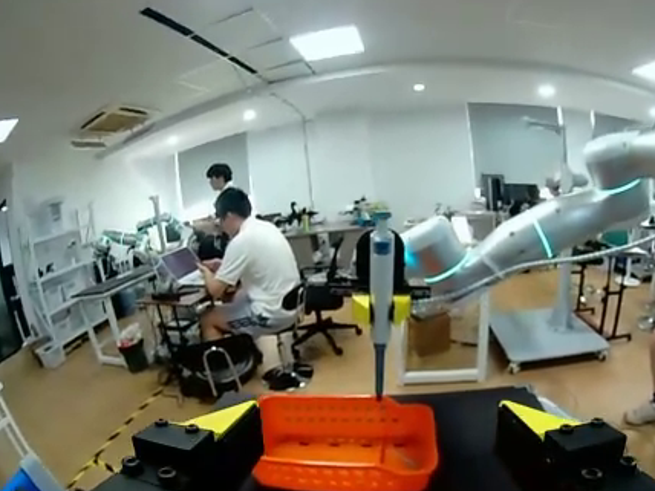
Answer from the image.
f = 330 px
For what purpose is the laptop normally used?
Computing tasks
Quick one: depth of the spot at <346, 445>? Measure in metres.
The camera is 0.48 meters from the spot at <346, 445>.
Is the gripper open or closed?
The gripper is open, as its two jaws are set well apart.
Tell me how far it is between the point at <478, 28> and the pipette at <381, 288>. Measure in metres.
My estimate is 3.04 meters.
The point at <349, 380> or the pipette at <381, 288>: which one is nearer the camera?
The pipette at <381, 288> is nearer the lens.
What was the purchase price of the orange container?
The photo cannot show its price.
